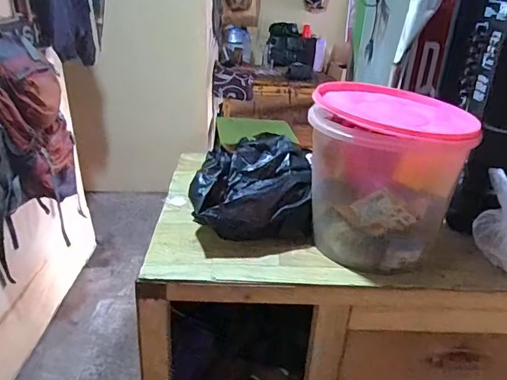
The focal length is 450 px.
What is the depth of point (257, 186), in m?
0.746
